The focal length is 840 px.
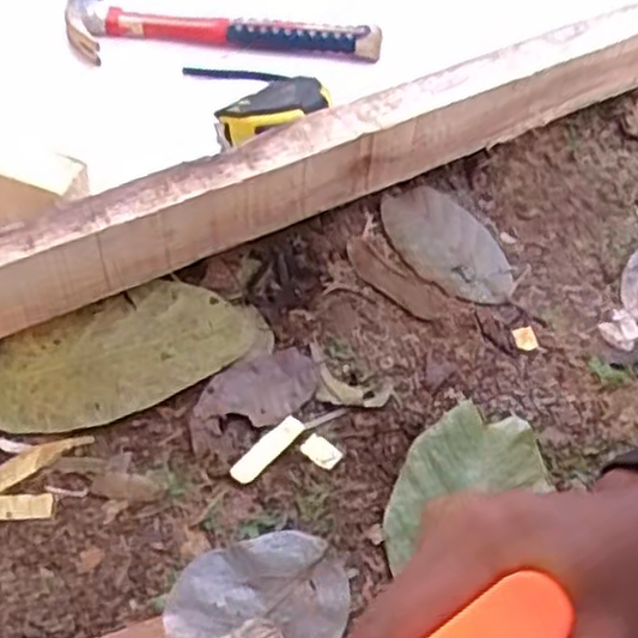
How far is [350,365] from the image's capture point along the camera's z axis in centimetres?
56.7

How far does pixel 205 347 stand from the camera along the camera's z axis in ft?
1.845

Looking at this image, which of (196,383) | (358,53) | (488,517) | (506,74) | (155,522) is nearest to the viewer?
(488,517)

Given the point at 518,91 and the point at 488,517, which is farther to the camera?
the point at 518,91

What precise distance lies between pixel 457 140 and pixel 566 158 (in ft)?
0.484

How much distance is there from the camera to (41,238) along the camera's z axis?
1.589ft

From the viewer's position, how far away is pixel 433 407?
0.553m

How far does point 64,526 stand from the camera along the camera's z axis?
482mm

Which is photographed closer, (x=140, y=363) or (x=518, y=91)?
(x=140, y=363)

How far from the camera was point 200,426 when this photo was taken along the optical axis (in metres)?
0.520

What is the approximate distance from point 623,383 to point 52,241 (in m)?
0.380

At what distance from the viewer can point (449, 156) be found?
0.644 m

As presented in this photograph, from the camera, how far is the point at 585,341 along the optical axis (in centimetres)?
59.4

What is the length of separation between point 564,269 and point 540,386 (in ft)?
0.374

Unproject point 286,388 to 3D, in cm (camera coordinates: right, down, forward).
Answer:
(-2.1, 4.4, 54.6)

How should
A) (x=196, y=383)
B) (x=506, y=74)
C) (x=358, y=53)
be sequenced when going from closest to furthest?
(x=196, y=383)
(x=506, y=74)
(x=358, y=53)

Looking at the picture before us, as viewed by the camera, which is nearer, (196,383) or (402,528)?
(402,528)

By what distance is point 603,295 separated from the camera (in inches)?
24.73

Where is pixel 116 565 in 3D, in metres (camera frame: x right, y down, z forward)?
(-0.113, 0.137, 0.472)

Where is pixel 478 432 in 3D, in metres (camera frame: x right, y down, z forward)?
(0.097, 0.069, 0.527)

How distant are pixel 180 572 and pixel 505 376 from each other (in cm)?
24.9

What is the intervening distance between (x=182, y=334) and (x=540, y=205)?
31.2 centimetres

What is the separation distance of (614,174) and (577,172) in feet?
0.101
